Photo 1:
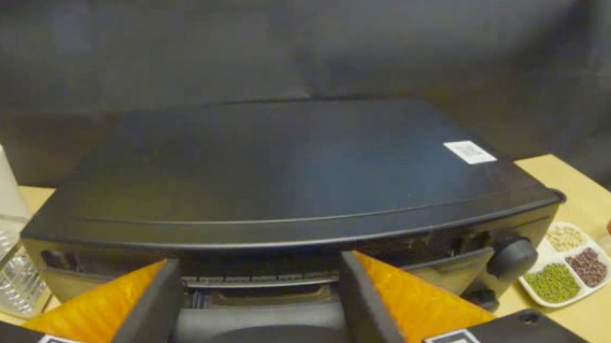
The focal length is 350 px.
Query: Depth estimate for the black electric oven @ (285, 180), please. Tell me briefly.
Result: Estimated at 8.6 inches.
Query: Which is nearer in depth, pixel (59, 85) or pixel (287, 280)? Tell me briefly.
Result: It looks like pixel (287, 280) is nearer.
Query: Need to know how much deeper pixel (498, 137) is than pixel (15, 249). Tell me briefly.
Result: Pixel (498, 137) sits 13.9 inches further back.
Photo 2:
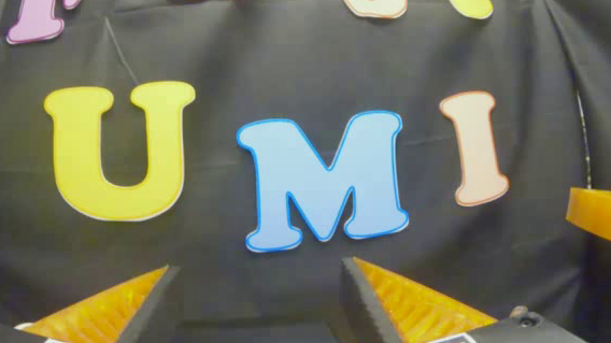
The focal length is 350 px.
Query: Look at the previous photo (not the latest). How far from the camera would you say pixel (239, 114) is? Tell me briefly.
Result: I'd estimate 13.1 inches.
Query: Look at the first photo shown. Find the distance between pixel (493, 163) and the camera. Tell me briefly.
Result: About 9.3 inches from the camera.
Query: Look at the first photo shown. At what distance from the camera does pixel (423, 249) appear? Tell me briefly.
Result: Somewhere near 7.0 inches.
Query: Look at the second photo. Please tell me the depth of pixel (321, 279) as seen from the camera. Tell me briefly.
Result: 29.8 inches.
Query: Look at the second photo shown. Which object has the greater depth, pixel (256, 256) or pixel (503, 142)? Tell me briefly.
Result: pixel (503, 142)
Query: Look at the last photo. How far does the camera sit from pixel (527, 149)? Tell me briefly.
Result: The camera is 33.8 inches from pixel (527, 149).
